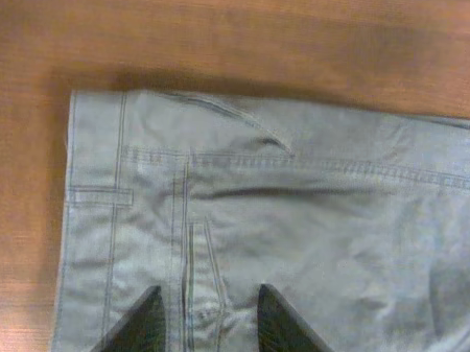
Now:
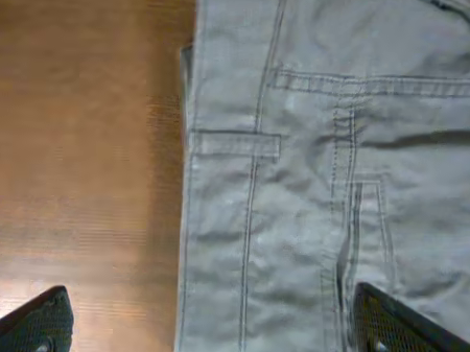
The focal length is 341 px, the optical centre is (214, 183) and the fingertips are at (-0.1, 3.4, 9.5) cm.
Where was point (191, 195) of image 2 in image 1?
[68, 232]
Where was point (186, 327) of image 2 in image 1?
[58, 334]
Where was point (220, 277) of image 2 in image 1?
[88, 295]
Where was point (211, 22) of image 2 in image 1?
[78, 117]
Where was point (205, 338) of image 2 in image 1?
[73, 346]
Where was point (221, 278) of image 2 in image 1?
[89, 296]
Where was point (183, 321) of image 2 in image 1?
[56, 329]
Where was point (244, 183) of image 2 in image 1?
[107, 223]
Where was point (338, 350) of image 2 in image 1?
out of view
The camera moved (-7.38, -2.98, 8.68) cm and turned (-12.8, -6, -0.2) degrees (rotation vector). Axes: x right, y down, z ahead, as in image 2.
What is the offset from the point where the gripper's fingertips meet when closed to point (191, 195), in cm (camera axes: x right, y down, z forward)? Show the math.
Match in image 1: (68, 232)
Lens distortion: small
Without the rotation = (68, 232) rotated by (12.8, 6, 0.2) degrees = (109, 155)
Parallax in x = 109 − 191 = -82 px
Pixels from centre = 109 − 214 = -105 px
Depth = (focal length × move right − pixels from centre × move ahead) / parallax = (341 × (-7.38) − (-105) × 8.68) / (-82) = (-2516.58 − (-911.4)) / (-82) = -1605.18 / (-82) = 19.6 cm
Right of the camera = (x − centre x) × depth / focal length = (191 − 214) × 19.6 / 341 = -1.3 cm
Down from the camera = (y − centre y) × depth / focal length = (195 − 183) × 19.6 / 341 = 0.7 cm
From the fingertips = (right, down, depth) − fingertips = (-1.3, 0.7, 19.6) − (-0.1, 3.4, 9.5) = (-1.2, -2.7, 10.1) cm
Between the fingers? no
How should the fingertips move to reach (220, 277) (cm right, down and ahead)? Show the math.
Match in image 1: (88, 295)
Lens distortion: small
Without the rotation = (88, 295) rotated by (12.8, 6, 0.2) degrees = (132, 213)
Parallax in x = 132 − 220 = -88 px
Pixels from centre = 132 − 214 = -82 px
Depth = (focal length × move right − pixels from centre × move ahead) / parallax = (341 × (-7.38) − (-82) × 8.68) / (-88) = (-2516.58 − (-711.76)) / (-88) = -1804.82 / (-88) = 20.5 cm
Right of the camera = (x − centre x) × depth / focal length = (220 − 214) × 20.5 / 341 = 0.4 cm
Down from the camera = (y − centre y) × depth / focal length = (277 − 183) × 20.5 / 341 = 5.7 cm
From the fingertips = (right, down, depth) − fingertips = (0.4, 5.7, 20.5) − (-0.1, 3.4, 9.5) = (0.5, 2.3, 11.0) cm
Between the fingers? no
